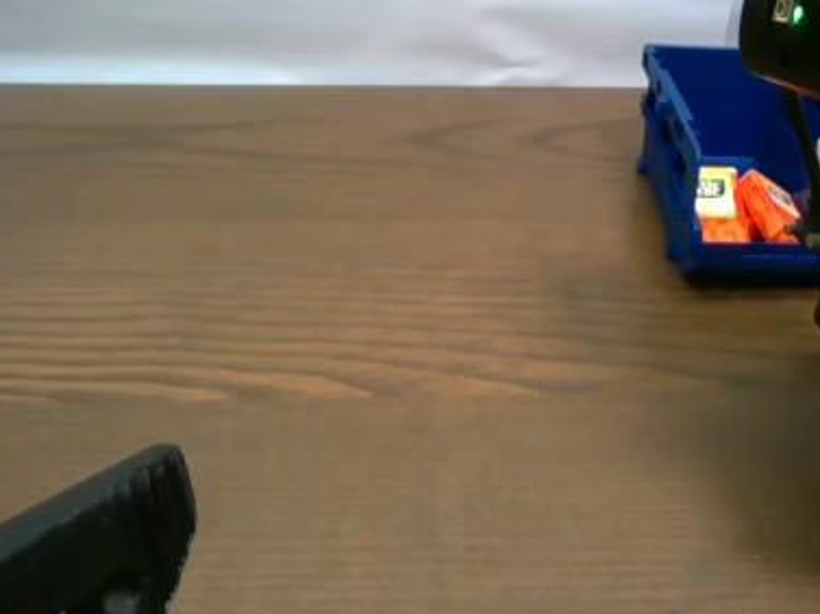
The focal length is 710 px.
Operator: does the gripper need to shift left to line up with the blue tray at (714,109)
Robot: No.
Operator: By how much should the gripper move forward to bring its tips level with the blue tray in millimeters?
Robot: Roughly 409 mm.
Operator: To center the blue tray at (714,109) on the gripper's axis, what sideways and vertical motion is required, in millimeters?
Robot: 109 mm to the right, 66 mm down.
